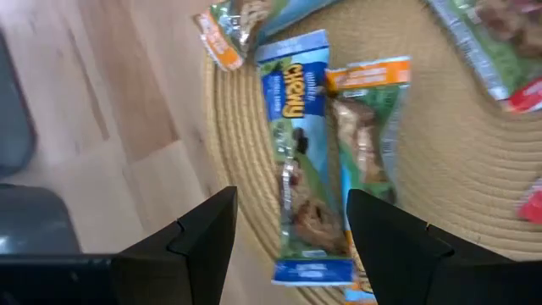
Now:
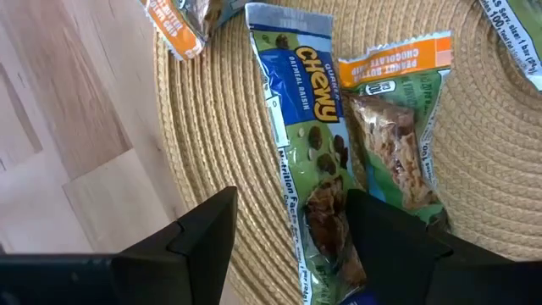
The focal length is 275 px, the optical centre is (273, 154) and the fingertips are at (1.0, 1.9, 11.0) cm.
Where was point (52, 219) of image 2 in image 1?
[111, 196]
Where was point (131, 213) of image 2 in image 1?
[174, 193]
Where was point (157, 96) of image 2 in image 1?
[203, 98]
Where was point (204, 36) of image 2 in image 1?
[243, 54]
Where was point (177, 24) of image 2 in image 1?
[224, 45]
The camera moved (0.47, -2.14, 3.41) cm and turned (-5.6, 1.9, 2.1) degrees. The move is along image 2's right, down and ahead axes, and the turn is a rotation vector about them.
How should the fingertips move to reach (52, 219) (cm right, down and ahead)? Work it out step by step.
In image 1: (111, 196)
Lens distortion: small
Corrected for the turn = (111, 196) rotated by (5.6, -1.9, -2.1) degrees = (102, 175)
Disparity in x = 102 − 52 = 50 px
Pixels from centre = 102 − 273 = -171 px
Depth = (focal length × move right − pixels from centre × move ahead) / disparity = (275 × 0.47 − (-171) × 3.41) / 50 = (129.25 − (-583.11)) / 50 = 712.36 / 50 = 14.2 cm
Right of the camera ≈ -11.6 cm
Down from the camera ≈ 3.4 cm
Offset = (right, down, depth) − fingertips = (-11.6, 3.4, 14.2) − (1.0, 1.9, 11.0) = (-12.6, 1.5, 3.2) cm
Between the fingers? no
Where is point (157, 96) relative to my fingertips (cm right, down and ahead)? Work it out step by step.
In image 1: (203, 98)
Lens distortion: small
Corrected for the turn = (203, 98) rotated by (5.6, -1.9, -2.1) degrees = (189, 72)
Disparity in x = 189 − 157 = 32 px
Pixels from centre = 189 − 273 = -84 px
Depth = (focal length × move right − pixels from centre × move ahead) / disparity = (275 × 0.47 − (-84) × 3.41) / 32 = (129.25 − (-286.44)) / 32 = 415.69 / 32 = 13.0 cm
Right of the camera = (x − centre x) × depth / focal length = (157 − 273) × 13.0 / 275 = -5.5 cm
Down from the camera = (y − centre y) × depth / focal length = (96 − 154) × 13.0 / 275 = -2.7 cm
Offset = (right, down, depth) − fingertips = (-5.5, -2.7, 13.0) − (1.0, 1.9, 11.0) = (-6.5, -4.6, 2.0) cm
Between the fingers? no
